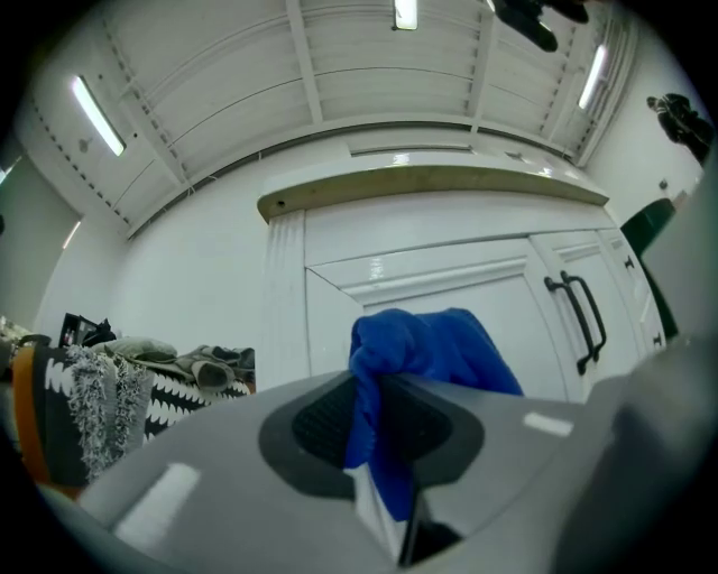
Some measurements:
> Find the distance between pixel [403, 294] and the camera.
Its depth is about 14.7 centimeters.
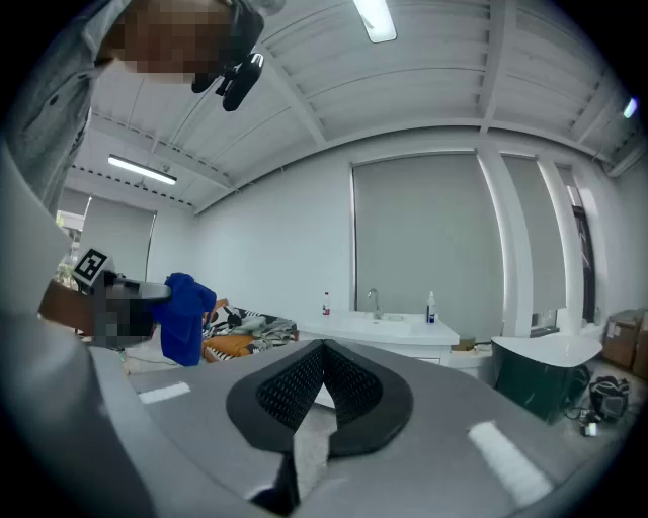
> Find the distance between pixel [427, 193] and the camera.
Its depth is about 133.8 centimeters.
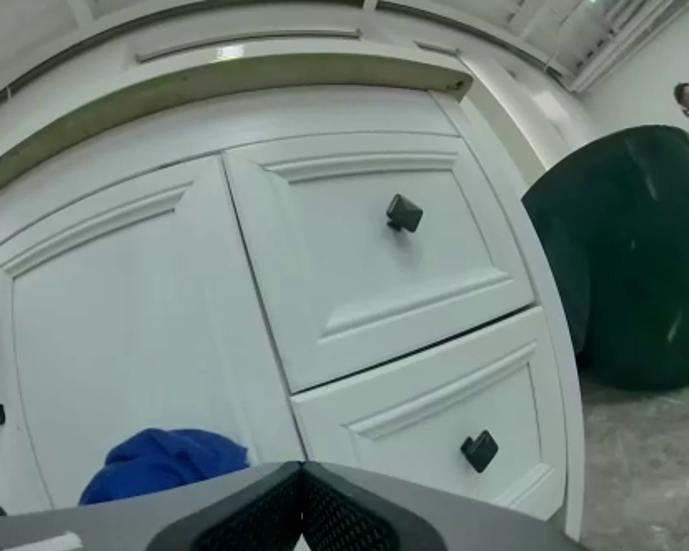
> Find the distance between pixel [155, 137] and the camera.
Its depth is about 20.8 centimeters.
